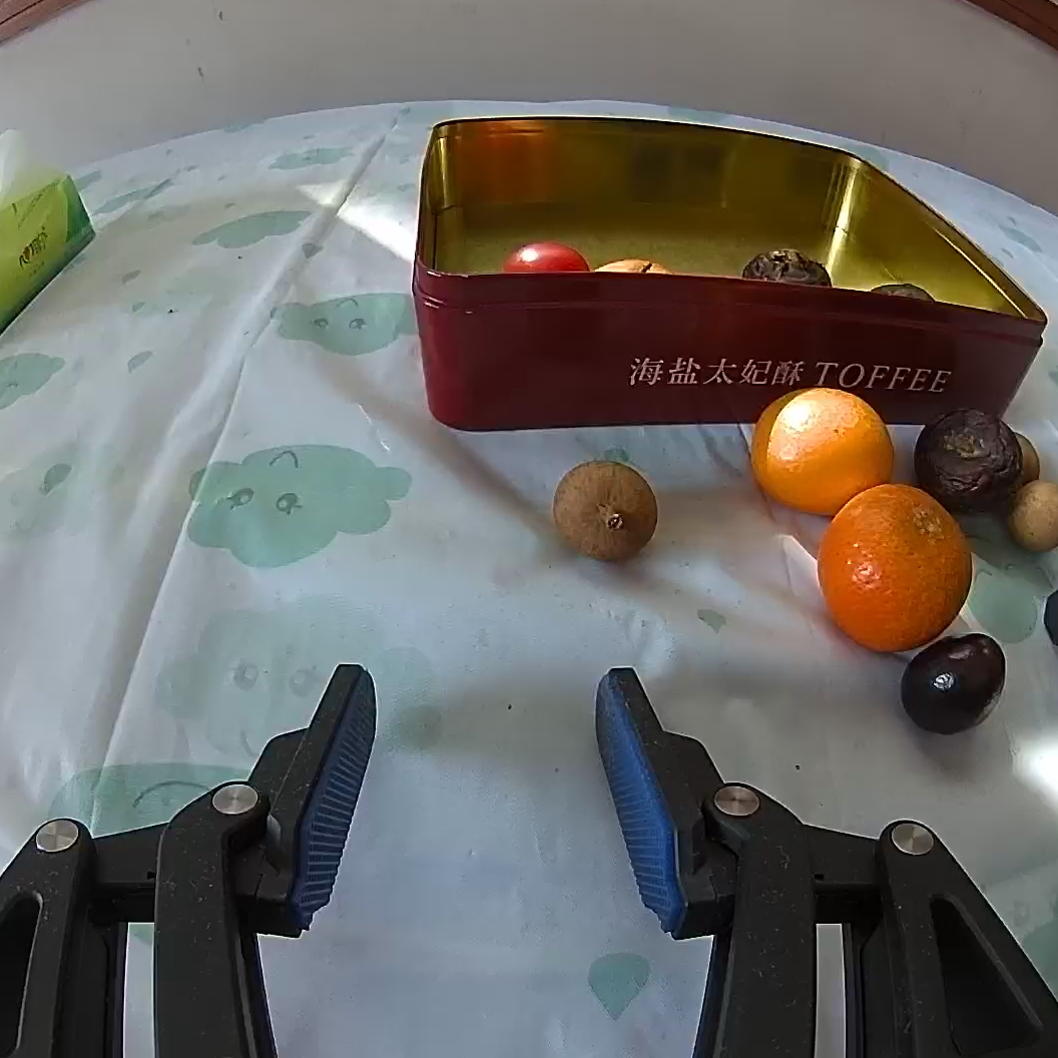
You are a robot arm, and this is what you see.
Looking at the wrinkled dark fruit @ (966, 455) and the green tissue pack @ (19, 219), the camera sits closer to the wrinkled dark fruit.
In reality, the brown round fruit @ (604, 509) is 25 millimetres wide.
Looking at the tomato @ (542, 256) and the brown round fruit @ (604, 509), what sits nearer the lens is the brown round fruit.
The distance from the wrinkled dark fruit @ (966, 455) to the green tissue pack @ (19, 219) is 473 millimetres.
